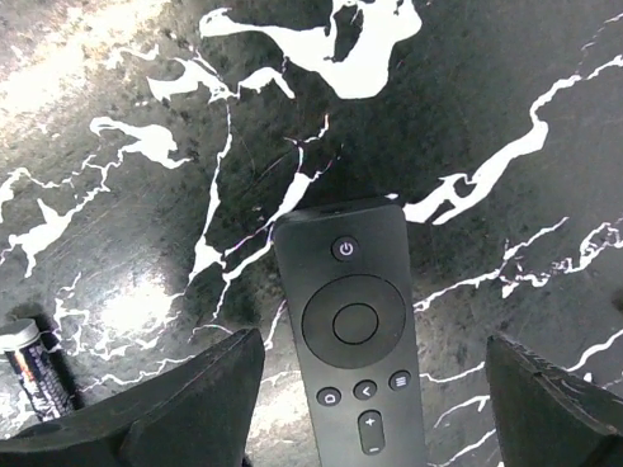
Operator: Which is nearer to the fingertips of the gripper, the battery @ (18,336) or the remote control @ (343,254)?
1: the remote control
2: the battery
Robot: 1: the remote control
